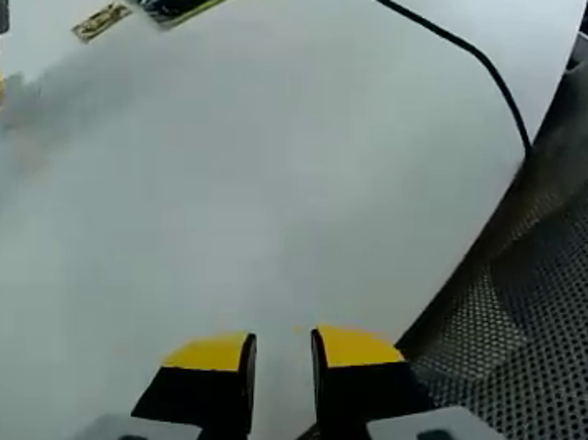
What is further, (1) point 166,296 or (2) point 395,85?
(2) point 395,85

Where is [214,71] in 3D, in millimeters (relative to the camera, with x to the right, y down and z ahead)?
(-57, -105, 229)

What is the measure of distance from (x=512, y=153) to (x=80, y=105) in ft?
1.019

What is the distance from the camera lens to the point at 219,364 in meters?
0.089

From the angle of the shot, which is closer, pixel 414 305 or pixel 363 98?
pixel 414 305

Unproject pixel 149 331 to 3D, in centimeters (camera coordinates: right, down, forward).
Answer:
(-6.6, 5.4, 14.9)

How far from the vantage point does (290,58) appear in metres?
0.228

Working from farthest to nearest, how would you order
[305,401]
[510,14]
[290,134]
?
[510,14]
[290,134]
[305,401]

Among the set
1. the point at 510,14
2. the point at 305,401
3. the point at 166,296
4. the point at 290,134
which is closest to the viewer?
the point at 305,401

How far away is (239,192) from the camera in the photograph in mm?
180

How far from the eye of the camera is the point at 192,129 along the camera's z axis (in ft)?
0.669

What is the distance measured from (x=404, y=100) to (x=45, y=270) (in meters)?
0.241

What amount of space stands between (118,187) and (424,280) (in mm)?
174

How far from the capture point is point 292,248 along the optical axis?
0.538 feet

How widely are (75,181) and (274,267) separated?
143 mm

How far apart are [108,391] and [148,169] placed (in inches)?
4.99

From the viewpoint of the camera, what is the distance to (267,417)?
0.129 metres

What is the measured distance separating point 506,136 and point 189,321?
0.203m

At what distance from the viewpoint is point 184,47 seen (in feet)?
0.816

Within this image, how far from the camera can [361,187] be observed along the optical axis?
17.5 centimetres

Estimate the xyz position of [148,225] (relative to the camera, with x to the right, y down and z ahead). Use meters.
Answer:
(-0.077, 0.005, 0.175)

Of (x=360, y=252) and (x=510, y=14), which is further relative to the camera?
(x=510, y=14)

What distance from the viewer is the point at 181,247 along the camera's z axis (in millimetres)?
168
